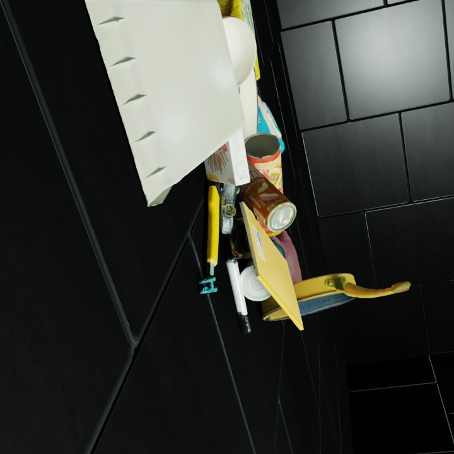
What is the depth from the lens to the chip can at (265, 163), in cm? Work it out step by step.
Opposite edges: (273, 134), (274, 186)
Real span parallel to the image plane ≈ 10.0 cm
Apparent span = √((274 − 273)² + (186 − 134)²) = 52 px
Focal length ≈ 580 px
Depth = focal length × real span / apparent span = 580 × 10.0 / 52 = 111.5 cm
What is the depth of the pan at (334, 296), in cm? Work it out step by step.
Opposite edges: (262, 318), (410, 282)
Real span parallel to the image plane ≈ 27.9 cm
Apparent span = √((410 − 262)² + (318 − 282)²) = 152 px
Depth = focal length × real span / apparent span = 580 × 27.9 / 152 = 106.5 cm
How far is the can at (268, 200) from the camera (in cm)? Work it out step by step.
Opposite edges: (248, 166), (296, 215)
Real span parallel to the image plane ≈ 11.5 cm
Apparent span = √((296 − 248)² + (215 − 166)²) = 69 px
Depth = focal length × real span / apparent span = 580 × 11.5 / 69 = 96.7 cm
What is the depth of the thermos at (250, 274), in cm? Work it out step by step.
Opposite edges: (274, 239), (254, 301)
Real span parallel to the image plane ≈ 12.1 cm
Apparent span = √((274 − 254)² + (301 − 239)²) = 65 px
Depth = focal length × real span / apparent span = 580 × 12.1 / 65 = 108.0 cm
